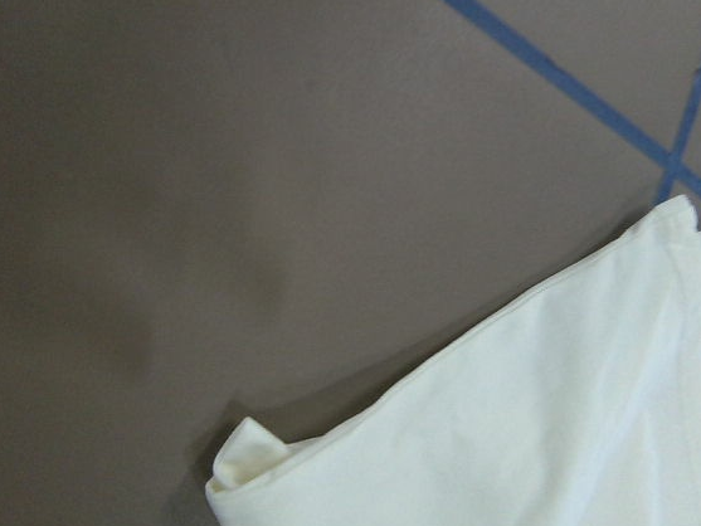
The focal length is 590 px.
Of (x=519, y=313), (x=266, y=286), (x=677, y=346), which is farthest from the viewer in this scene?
(x=677, y=346)

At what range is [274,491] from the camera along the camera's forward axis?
21.2cm

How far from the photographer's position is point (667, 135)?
29.9 cm

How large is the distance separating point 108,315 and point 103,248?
22 millimetres

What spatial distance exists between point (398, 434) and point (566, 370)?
9.6cm

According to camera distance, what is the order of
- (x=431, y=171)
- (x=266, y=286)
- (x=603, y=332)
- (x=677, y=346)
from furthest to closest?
(x=677, y=346) > (x=603, y=332) > (x=431, y=171) > (x=266, y=286)

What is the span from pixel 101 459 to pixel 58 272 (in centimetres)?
6.5

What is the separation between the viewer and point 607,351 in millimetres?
291

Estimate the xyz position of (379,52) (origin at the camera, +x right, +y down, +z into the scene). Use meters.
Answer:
(0.011, -0.082, 0.226)

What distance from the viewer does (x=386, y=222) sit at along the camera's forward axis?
0.771ft

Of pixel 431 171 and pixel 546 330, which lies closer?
pixel 431 171

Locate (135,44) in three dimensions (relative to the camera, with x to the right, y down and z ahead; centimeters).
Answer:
(-7.0, -7.1, 19.0)

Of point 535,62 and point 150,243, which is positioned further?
point 535,62

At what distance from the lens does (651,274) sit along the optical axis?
30.2 centimetres

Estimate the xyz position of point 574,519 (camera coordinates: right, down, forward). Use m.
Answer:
(0.111, 0.127, 0.289)

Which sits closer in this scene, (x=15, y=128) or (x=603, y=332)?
(x=15, y=128)

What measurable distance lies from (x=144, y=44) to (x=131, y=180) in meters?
0.044

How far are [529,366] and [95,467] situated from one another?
0.184 meters

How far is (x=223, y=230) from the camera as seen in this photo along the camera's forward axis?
20.8cm

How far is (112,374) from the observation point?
19.7 cm

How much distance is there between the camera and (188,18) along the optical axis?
0.195m

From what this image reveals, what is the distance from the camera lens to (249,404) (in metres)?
0.218

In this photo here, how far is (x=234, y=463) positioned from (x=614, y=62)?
0.247m
